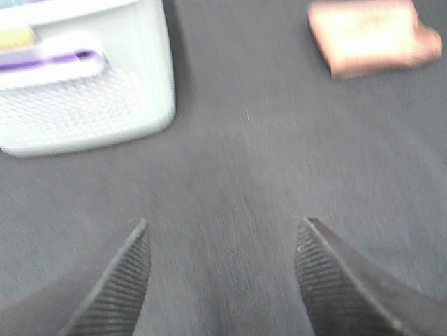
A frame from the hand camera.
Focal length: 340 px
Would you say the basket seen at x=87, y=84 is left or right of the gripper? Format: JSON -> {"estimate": "left"}
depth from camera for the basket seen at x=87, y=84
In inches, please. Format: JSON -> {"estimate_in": 14.4}
